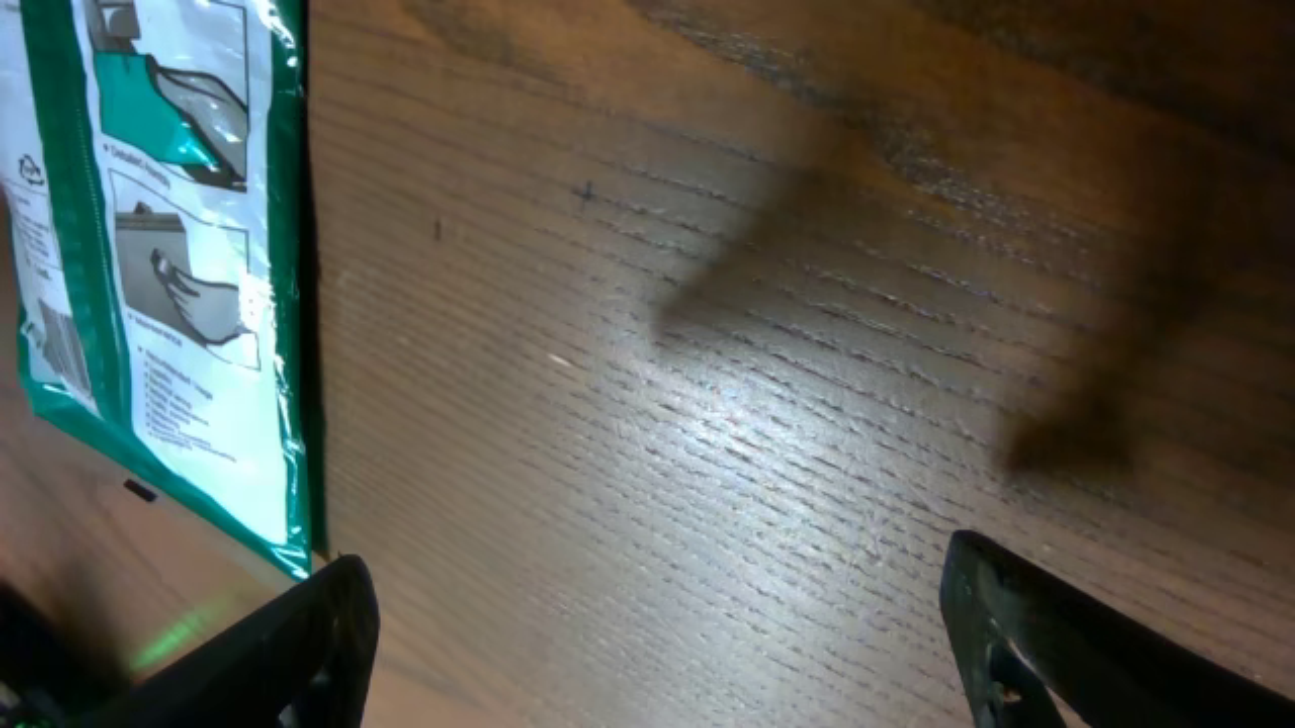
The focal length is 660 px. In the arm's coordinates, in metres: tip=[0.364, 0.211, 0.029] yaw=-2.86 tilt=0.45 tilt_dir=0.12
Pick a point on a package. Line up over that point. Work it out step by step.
Package: at (150, 83)
Where the gripper would land: (730, 476)
Gap right in the image ~ -0.130 m
Gap up in the image ~ 0.072 m
Image right, in the arm's axes = (cos(yaw), sin(yaw)) = (cos(-2.86), sin(-2.86)) = (-0.961, -0.278)
Image up, in the arm's axes = (-sin(yaw), cos(yaw)) = (0.278, -0.961)
Move = gap right * image right + gap up * image up = -0.130 * (-0.961, -0.278) + 0.072 * (0.278, -0.961) = (0.145, -0.033) m
Target = tip + move = (0.364, 0.211) + (0.145, -0.033) = (0.509, 0.178) m
Length of the move = sqrt(0.145**2 + (-0.033)**2) = 0.149 m
Already lined up (within 0.02 m)? 0.149 >= 0.02, so no
